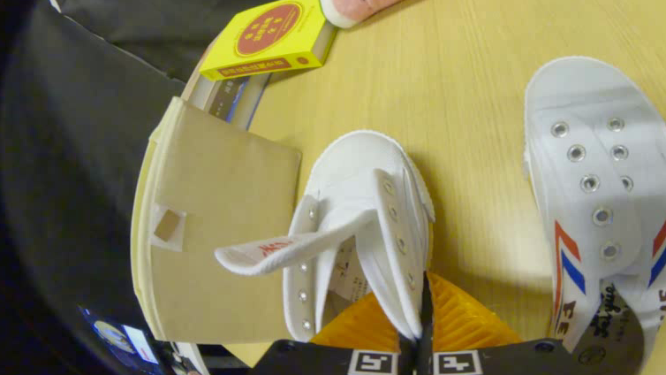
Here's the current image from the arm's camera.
[request] How much extra depth does the point at [223, 195] have over the point at [479, 170]? In centimetres, please.
[reply] 8.2 cm
[request] in the picture how much farther away the yellow packet at pixel [269, 38] is than the tan cardboard storage box at pixel [221, 236]
In centimetres, please.
[reply] 14.5 cm
[request] Check whether the point at [654, 126] lies at a greater depth than the point at [251, 227]. (yes/no)
[reply] no
[request] Would the point at [418, 128] be more than 31 cm from the camera in this shot? (yes/no)
[reply] no
[request] How far back from the point at [448, 166] is the point at [391, 19] along the optical axis? In centimetres, please.
[reply] 11.1 cm
[request] What distance is there between the tan cardboard storage box at pixel [221, 236] and the point at [654, 126]? In centimetres, please.
[reply] 33.4 cm
